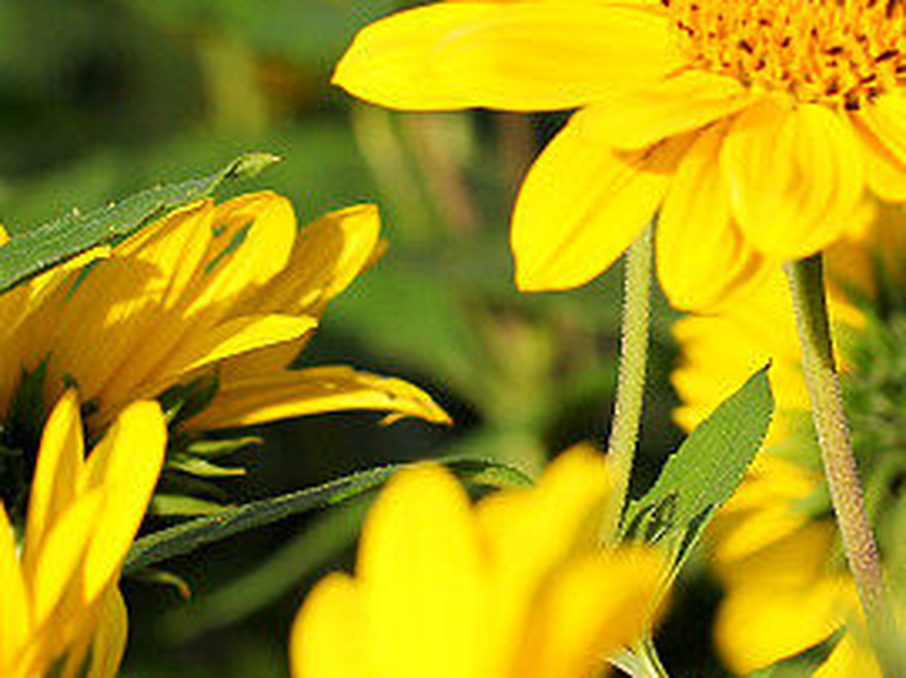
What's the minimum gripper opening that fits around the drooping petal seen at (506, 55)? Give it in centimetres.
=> 0.9 centimetres
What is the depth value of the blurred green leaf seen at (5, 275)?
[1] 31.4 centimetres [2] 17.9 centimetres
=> [1] 31.4 centimetres
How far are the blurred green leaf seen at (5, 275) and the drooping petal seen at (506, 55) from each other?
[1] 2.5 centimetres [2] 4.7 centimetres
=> [2] 4.7 centimetres
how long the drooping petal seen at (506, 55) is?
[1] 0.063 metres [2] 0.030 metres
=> [2] 0.030 metres
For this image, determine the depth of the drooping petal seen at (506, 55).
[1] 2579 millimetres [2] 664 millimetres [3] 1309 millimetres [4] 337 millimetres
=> [4] 337 millimetres
